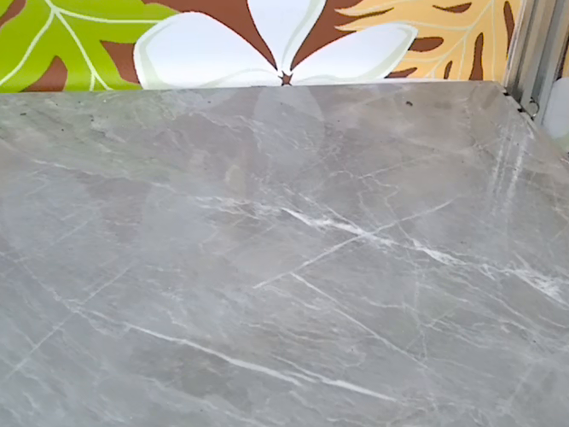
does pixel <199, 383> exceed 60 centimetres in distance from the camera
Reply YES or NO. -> NO
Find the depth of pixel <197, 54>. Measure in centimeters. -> 48.6 centimetres or so.
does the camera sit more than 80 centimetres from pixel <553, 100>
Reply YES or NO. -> NO
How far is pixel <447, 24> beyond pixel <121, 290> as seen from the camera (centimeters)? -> By about 20.0 centimetres.
